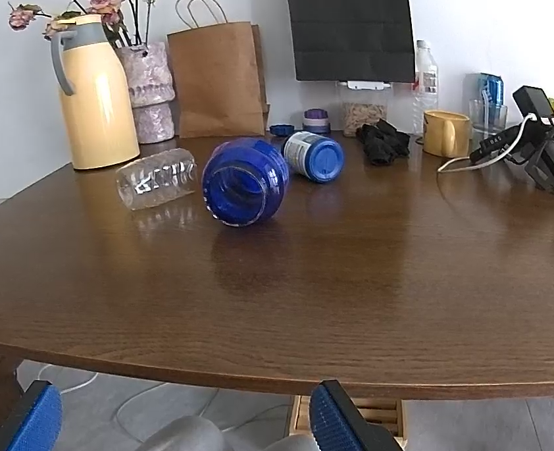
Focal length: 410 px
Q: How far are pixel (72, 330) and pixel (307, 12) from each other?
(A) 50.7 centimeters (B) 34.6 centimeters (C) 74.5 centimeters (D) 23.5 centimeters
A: (C)
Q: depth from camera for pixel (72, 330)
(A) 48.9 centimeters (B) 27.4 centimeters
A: (B)
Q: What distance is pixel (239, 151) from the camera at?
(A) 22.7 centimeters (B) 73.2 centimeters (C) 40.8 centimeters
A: (C)
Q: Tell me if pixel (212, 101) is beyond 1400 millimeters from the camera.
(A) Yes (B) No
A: (B)
